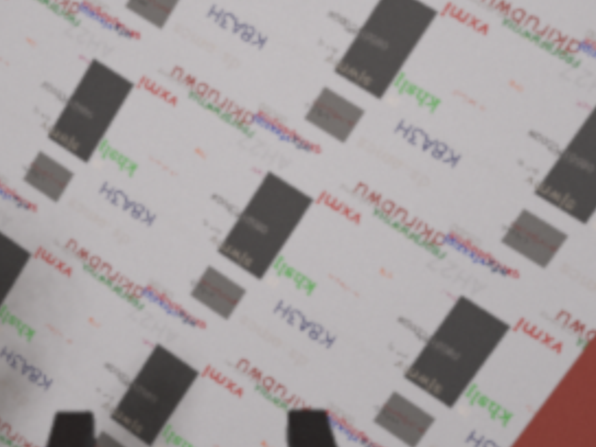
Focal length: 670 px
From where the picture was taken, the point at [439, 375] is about 7.8 inches away.
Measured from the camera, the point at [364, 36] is 7.1 inches away.
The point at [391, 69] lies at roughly 7.2 inches from the camera.
